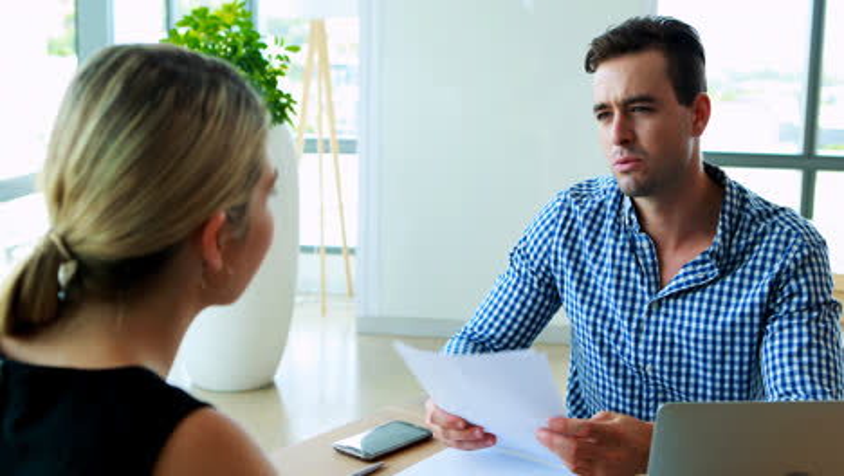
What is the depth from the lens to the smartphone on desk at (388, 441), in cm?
136.4
